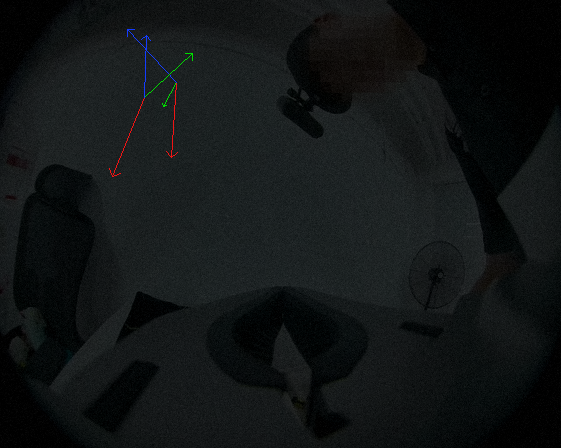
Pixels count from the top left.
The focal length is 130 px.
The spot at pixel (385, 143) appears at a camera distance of 104 cm.
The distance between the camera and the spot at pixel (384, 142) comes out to 103 cm.
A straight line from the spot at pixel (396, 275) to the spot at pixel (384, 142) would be 151 cm long.
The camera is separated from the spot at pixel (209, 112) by 40 cm.
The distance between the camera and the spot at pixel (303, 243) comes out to 60 cm.
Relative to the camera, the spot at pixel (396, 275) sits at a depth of 121 cm.
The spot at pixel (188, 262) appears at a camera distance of 40 cm.
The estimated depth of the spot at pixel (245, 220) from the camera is 49 cm.
